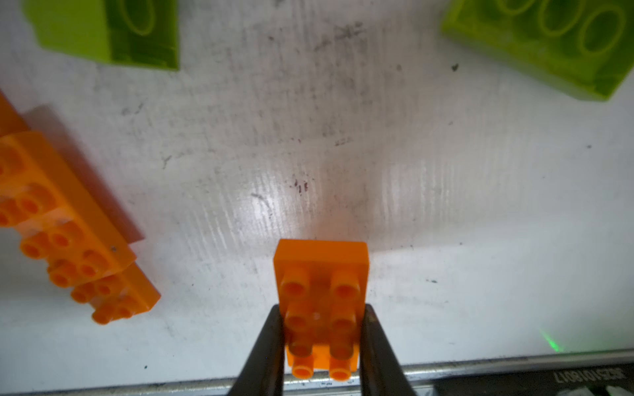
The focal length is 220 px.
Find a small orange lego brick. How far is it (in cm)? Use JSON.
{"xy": [321, 275], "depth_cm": 8.1}
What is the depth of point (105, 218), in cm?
10.6
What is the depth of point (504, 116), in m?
0.100
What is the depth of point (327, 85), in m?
0.096
